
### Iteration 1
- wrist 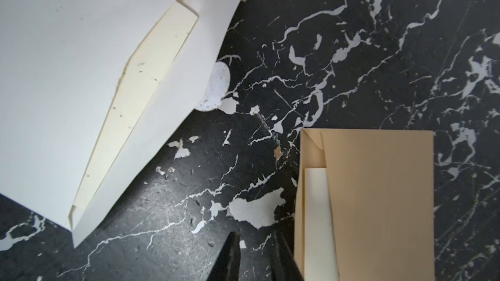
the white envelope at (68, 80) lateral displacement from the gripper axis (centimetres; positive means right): -11.7
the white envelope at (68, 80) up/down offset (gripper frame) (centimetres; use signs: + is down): -6.4
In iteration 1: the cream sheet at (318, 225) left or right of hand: right

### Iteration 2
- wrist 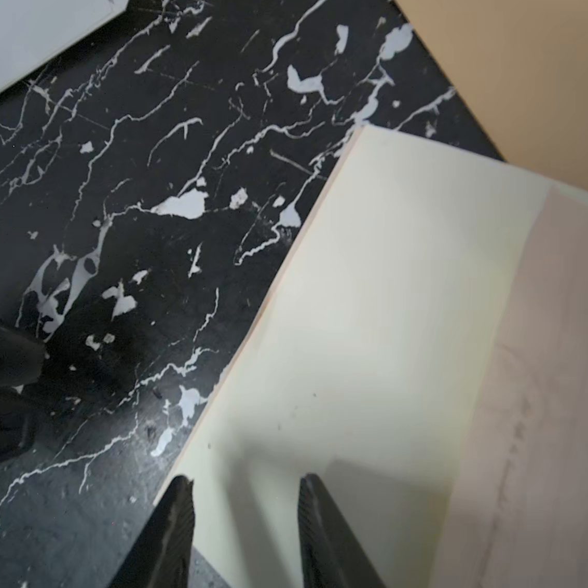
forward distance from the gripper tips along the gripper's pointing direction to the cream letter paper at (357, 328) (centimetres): 3.3
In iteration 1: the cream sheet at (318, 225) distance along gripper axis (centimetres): 3.0
